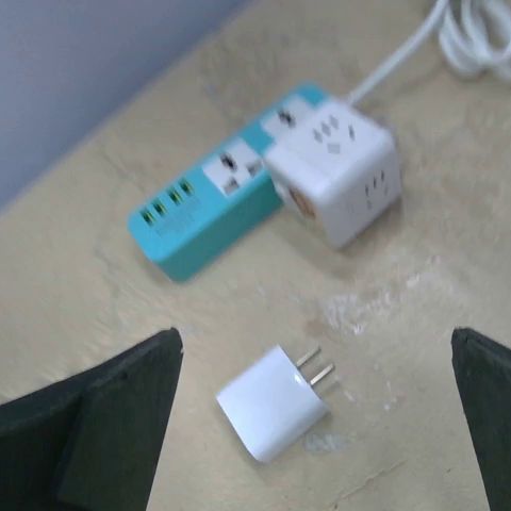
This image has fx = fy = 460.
Operator: In the camera's view, which way, left or right, should the teal power strip be pushed to move it away from the gripper?
Robot: left
Operator: If a perception system reported the teal power strip's side relative to the gripper in the camera view without error, which side would it report, left or right?
Robot: left
